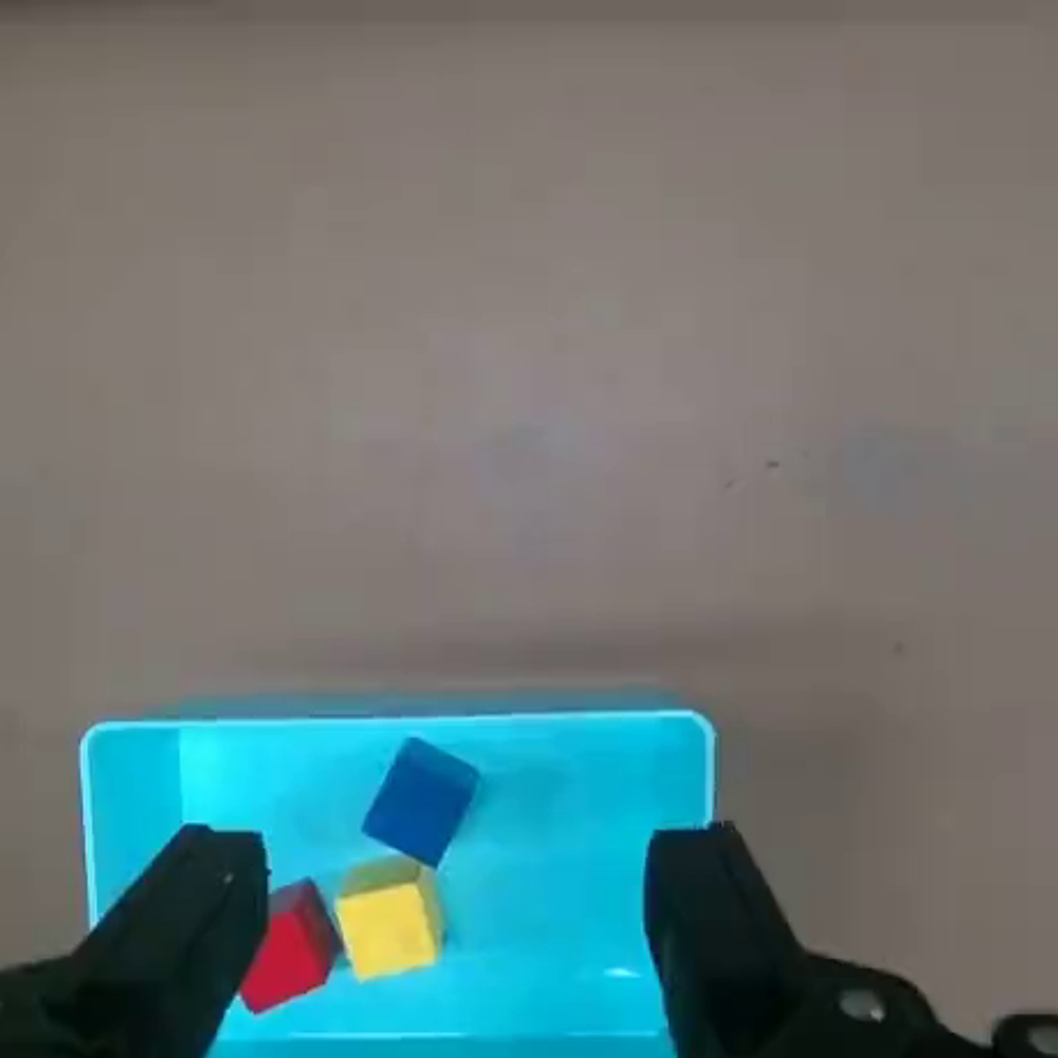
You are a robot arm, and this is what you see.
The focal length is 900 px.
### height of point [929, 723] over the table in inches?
Around 0.0 inches.

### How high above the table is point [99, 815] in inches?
Around 3.6 inches.

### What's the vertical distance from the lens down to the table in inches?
Around 21.1 inches.

